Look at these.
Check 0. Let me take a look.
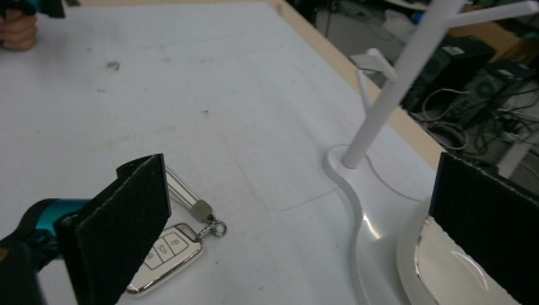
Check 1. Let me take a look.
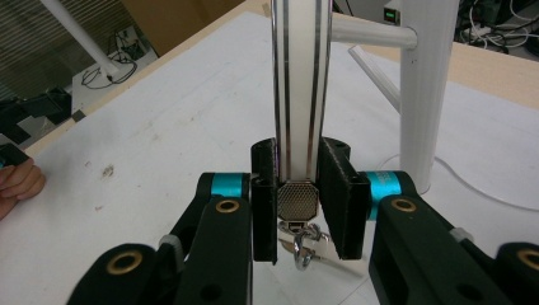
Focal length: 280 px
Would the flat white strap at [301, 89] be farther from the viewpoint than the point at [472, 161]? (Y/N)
N.
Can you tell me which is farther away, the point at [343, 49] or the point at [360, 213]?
The point at [343, 49].
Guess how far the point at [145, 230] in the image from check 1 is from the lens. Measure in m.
0.275 m.
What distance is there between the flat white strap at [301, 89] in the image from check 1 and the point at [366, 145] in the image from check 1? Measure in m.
0.188 m.
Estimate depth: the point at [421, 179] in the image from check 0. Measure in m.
0.353 m.
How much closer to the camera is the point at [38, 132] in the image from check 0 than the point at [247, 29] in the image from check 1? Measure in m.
0.178 m.
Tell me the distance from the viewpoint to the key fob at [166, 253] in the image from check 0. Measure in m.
0.232 m.
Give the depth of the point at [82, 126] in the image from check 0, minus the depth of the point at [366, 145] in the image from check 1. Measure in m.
0.063 m.
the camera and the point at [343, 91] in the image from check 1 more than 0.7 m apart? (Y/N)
N.
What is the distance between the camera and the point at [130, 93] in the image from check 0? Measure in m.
0.361 m.
